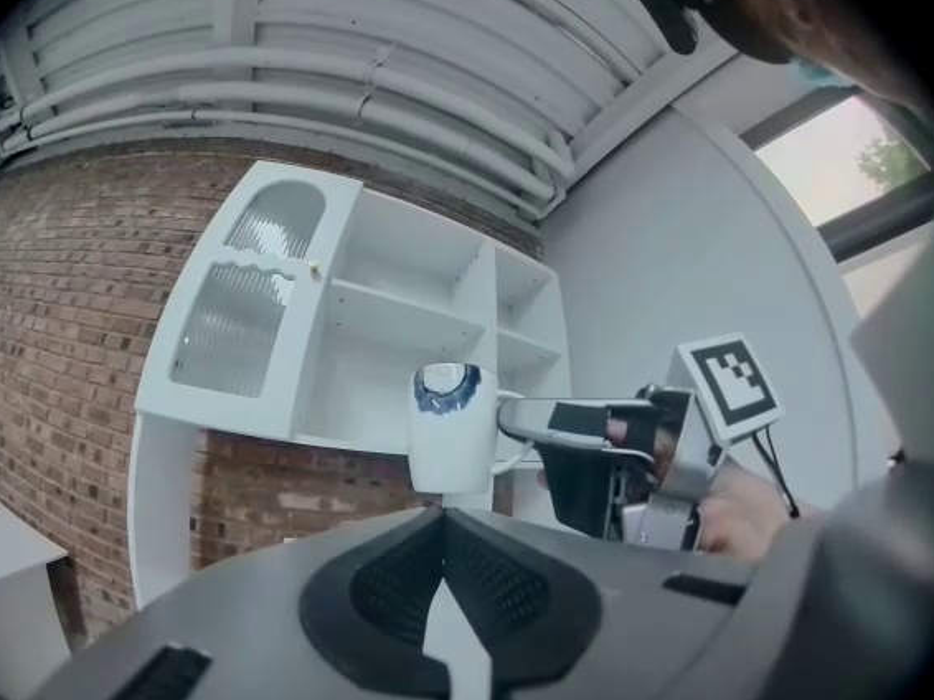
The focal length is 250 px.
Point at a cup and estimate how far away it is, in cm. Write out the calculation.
Location: (449, 428)
Edges: (470, 365), (470, 492)
Span in pixels = 492 - 365 = 127 px
Actual span ≈ 9.7 cm
Distance = focal length * actual span / span in pixels = 250 * 9.7 / 127 = 19.1 cm
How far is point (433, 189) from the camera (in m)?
1.114
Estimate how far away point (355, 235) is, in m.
0.695
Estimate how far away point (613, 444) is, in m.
0.133
